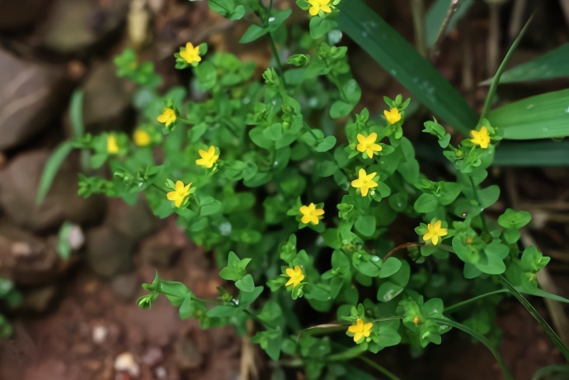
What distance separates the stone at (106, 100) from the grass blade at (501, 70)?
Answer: I'd say 31.1 centimetres.
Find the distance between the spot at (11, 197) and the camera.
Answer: 72.6 centimetres from the camera.
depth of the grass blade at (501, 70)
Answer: Somewhere near 56.3 centimetres.
